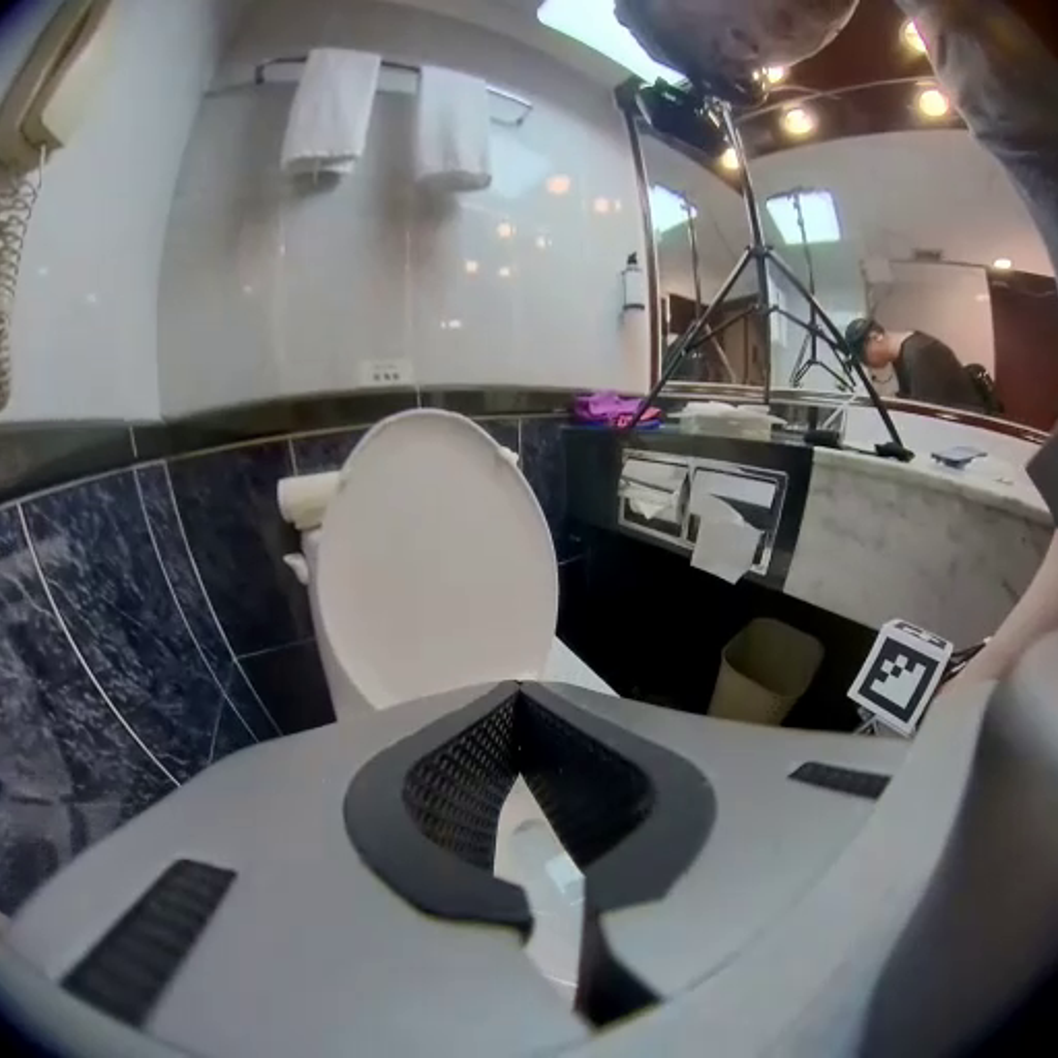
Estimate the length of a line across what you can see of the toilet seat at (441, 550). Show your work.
Physical size ~ 33.6 cm
Opposite edges: (315, 576), (546, 529)
Apparent size = sqrt((546 - 315)**2 + (576 - 529)**2) = 236 px
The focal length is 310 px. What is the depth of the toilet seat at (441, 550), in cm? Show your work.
Depth = focal length * physical size / apparent size = 310 * 33.6 / 236 = 44.1 cm
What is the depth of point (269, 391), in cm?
42.0
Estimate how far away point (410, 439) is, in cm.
39.8
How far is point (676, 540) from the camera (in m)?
0.544
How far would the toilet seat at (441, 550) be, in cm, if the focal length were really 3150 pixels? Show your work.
Depth = focal length * physical size / apparent size = 3150 * 33.6 / 236 = 448.5 cm
